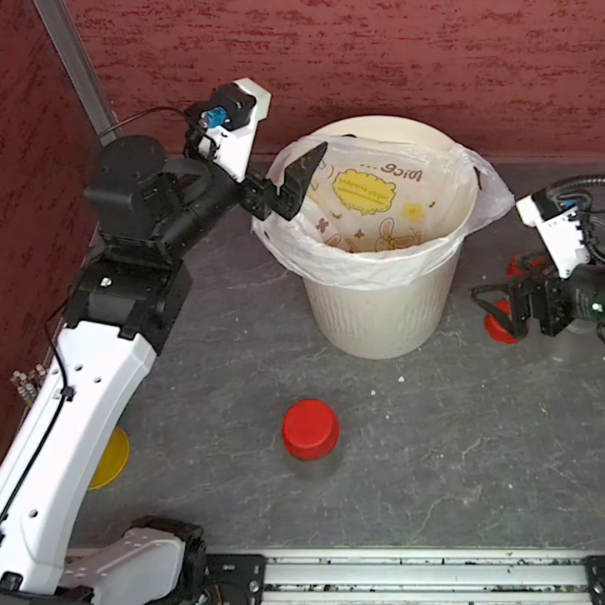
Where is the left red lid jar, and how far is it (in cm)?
(312, 428), 75.8 cm
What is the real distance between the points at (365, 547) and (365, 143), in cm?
55.0
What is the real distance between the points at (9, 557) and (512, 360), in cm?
72.9
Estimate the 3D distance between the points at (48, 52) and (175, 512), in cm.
76.1
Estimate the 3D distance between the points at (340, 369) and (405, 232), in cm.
24.0
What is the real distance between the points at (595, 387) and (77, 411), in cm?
74.6
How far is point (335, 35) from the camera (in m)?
1.040
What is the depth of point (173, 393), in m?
0.925
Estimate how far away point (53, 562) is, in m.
0.407
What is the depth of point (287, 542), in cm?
79.1
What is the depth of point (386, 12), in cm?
100.2
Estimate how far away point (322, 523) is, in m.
0.809
